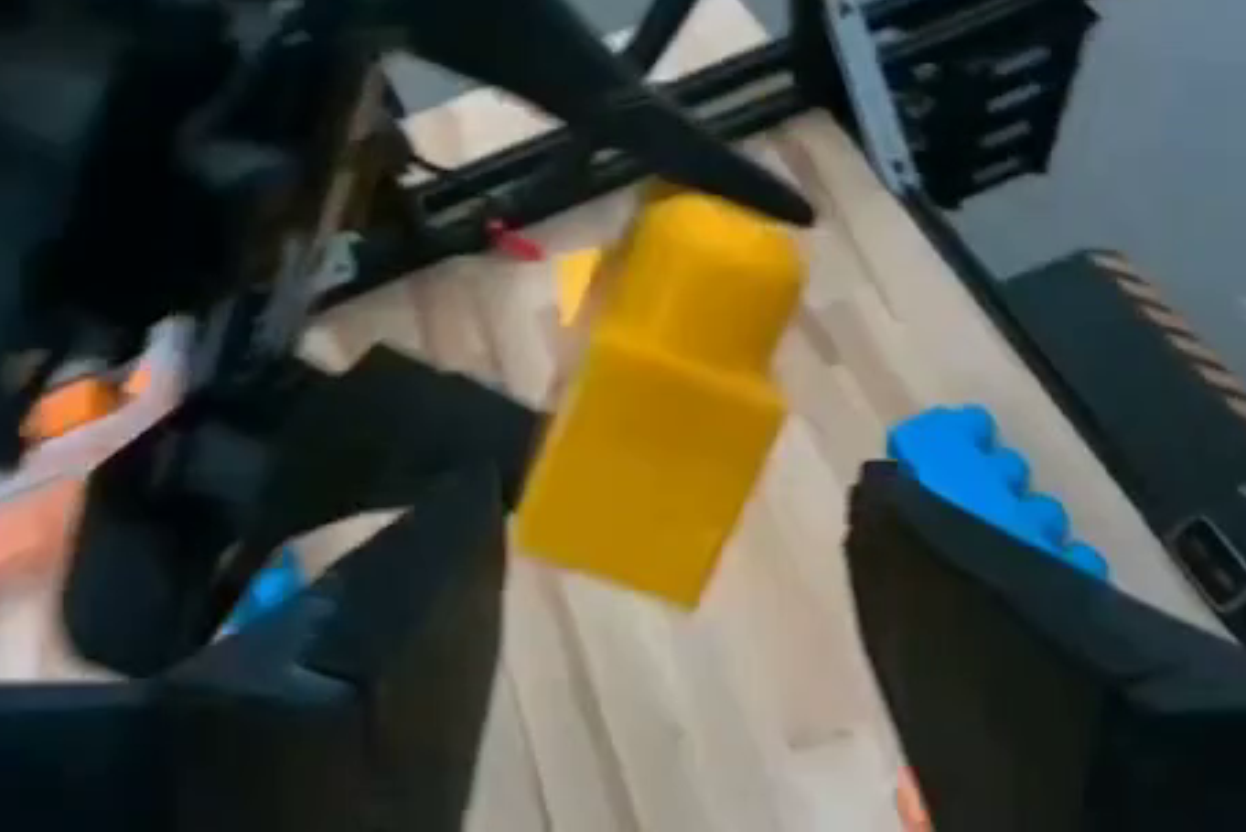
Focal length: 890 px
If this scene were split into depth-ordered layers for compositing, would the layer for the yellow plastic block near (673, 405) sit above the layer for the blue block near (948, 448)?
yes
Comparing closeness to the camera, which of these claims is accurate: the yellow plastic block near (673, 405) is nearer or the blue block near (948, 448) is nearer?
the yellow plastic block is nearer
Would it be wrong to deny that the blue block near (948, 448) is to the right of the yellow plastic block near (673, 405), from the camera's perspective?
yes
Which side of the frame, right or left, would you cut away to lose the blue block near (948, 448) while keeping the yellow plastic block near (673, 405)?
right
